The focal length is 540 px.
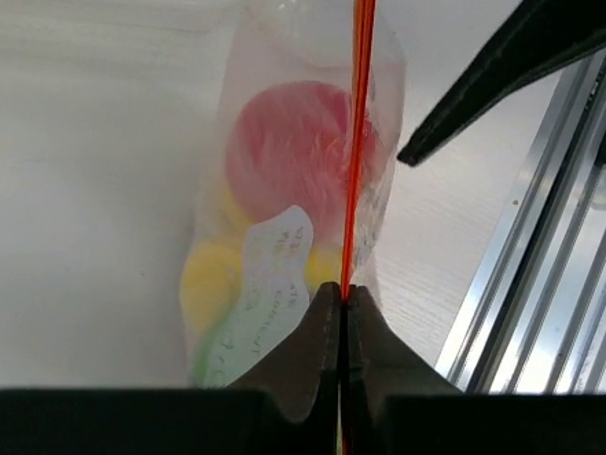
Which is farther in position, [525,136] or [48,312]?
[525,136]

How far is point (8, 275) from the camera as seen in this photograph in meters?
0.373

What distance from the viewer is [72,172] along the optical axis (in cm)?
38.6

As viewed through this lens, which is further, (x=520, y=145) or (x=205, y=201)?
(x=520, y=145)

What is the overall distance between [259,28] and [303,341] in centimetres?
35.8

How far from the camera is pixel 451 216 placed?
1.315ft

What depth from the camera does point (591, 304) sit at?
1.307 ft

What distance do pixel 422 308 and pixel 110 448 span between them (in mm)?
374

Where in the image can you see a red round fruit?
[292, 149]

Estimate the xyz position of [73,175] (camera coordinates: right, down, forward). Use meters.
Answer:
(-0.157, -0.036, 0.386)

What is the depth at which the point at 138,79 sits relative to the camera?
15.72 inches

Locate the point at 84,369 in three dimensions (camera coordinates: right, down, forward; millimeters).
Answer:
(-143, 94, 367)

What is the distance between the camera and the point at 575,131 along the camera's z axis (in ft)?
1.388

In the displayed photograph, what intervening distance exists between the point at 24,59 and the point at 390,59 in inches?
10.41

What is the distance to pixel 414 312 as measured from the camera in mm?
388

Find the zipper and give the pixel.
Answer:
[360,101]

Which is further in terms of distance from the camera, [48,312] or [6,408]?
[48,312]

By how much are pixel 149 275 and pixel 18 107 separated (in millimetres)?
148

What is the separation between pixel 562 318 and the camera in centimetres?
39.5
